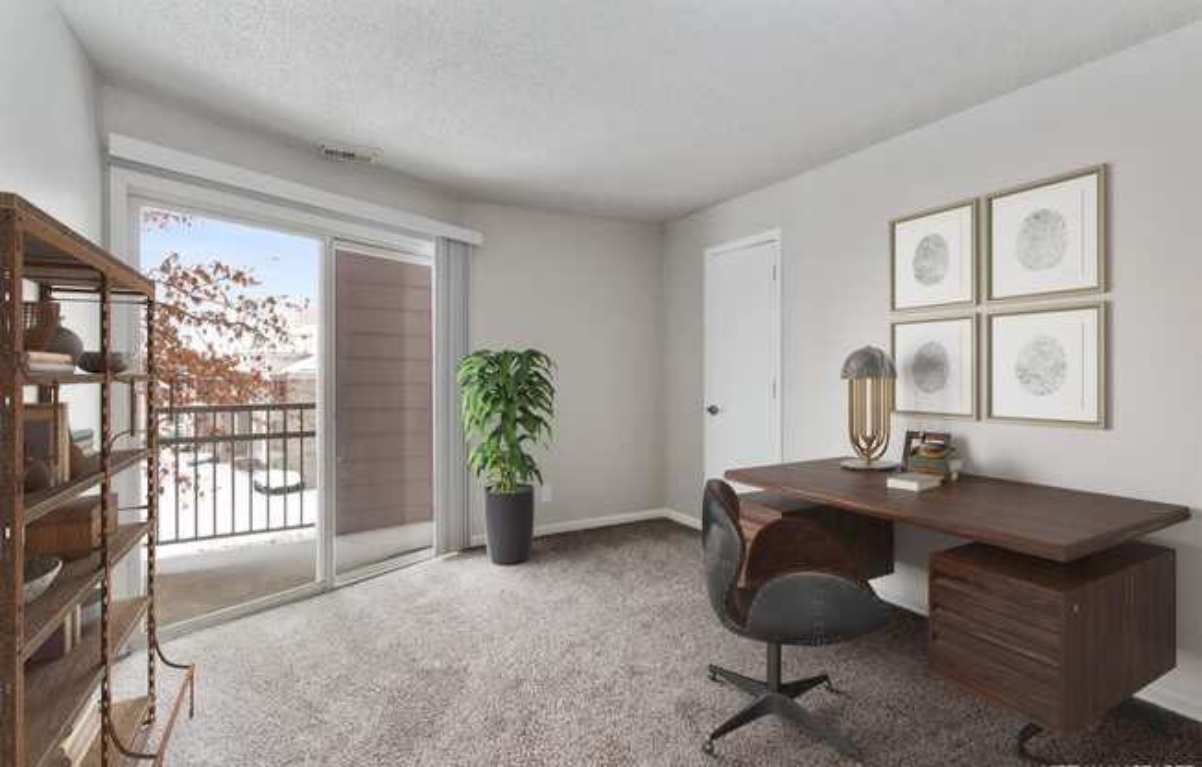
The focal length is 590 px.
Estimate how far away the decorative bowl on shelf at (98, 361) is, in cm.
160.2
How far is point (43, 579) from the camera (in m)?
1.264
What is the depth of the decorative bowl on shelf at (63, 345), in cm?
148.0
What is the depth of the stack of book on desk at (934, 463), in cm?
256.6
